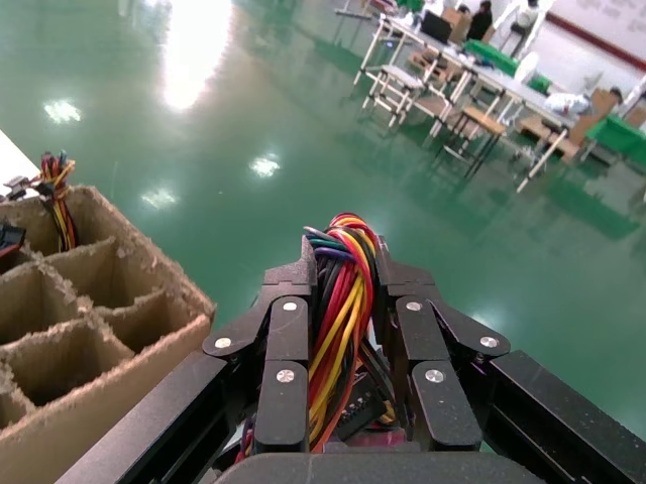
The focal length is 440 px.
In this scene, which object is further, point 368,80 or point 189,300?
point 368,80

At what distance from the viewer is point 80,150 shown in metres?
2.22

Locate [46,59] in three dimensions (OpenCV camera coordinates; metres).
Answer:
(-1.724, -1.139, 2.700)

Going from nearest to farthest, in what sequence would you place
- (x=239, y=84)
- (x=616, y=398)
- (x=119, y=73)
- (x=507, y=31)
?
(x=616, y=398)
(x=119, y=73)
(x=239, y=84)
(x=507, y=31)

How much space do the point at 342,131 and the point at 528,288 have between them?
189.5 centimetres

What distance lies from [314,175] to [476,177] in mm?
1919

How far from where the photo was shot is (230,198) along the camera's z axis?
8.025ft

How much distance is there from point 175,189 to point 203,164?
316 mm

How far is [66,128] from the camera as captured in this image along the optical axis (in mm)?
2298

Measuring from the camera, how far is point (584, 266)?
12.045 feet

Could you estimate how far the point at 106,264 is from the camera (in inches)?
22.27

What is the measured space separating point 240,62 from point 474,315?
2955 mm

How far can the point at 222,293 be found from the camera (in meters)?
1.93

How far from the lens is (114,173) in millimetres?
2196

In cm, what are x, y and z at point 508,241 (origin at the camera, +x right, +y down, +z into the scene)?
(143.7, -0.3, 343.8)

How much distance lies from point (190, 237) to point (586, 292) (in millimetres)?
2935

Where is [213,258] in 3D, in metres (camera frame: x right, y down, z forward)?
(-0.514, 0.079, 2.059)

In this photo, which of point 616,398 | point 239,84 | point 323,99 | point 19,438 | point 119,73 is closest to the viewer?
point 19,438

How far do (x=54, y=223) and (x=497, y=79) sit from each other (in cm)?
416.8

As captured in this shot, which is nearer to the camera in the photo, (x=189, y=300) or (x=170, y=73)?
(x=189, y=300)

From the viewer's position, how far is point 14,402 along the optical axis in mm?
379

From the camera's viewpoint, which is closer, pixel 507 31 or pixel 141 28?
pixel 141 28

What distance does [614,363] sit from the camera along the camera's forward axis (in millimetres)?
2784
